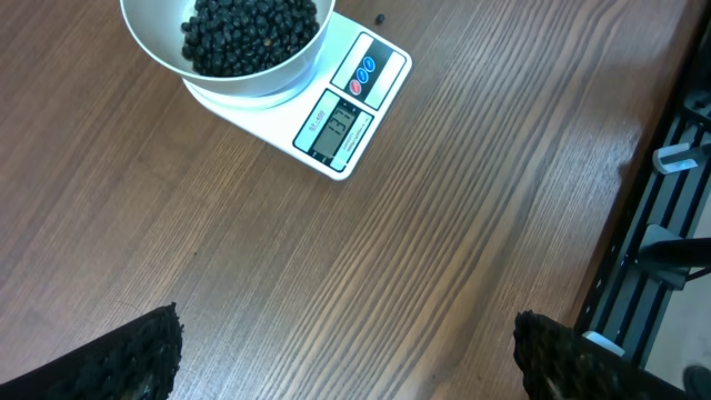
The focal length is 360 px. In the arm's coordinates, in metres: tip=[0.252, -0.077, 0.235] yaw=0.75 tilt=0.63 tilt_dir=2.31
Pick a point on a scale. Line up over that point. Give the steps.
Scale: at (354, 106)
Going straight down, the gripper lands at: (353, 282)
Offset right in the picture ≈ 0.000 m
Offset up in the picture ≈ 0.168 m
Picture right, in the arm's axes = (cos(yaw), sin(yaw)) = (cos(0.75), sin(0.75)) = (0.732, 0.682)
Picture up, in the arm's axes = (-sin(yaw), cos(yaw)) = (-0.682, 0.732)
Move = offset right × picture right + offset up × picture up = 0.000 × (0.732, 0.682) + 0.168 × (-0.682, 0.732) = (-0.115, 0.123) m
Goal = tip + move = (0.252, -0.077) + (-0.115, 0.123) = (0.137, 0.046) m
Length of the move = √((-0.115)² + 0.123²) = 0.168 m
Lined up before moving (within 0.02 m)? 0.168 ≥ 0.02, so no
